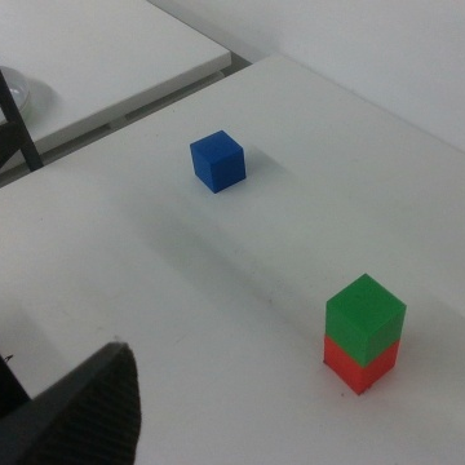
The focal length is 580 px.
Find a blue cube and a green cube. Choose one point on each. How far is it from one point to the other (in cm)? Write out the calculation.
Blue cube: pixel (217, 155), depth ≈ 71.6 cm
Green cube: pixel (364, 310), depth ≈ 49.6 cm
Offset in the image plane ≈ 22.0 cm
Depth offset = 71.6 - 49.6 = 22.0 cm
Distance = √(offset in the image plane² + depth offset²) = √(22.0² + 22.0²) = 31.1 cm
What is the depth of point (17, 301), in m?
0.643
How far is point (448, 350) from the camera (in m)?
0.589
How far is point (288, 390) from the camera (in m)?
0.562
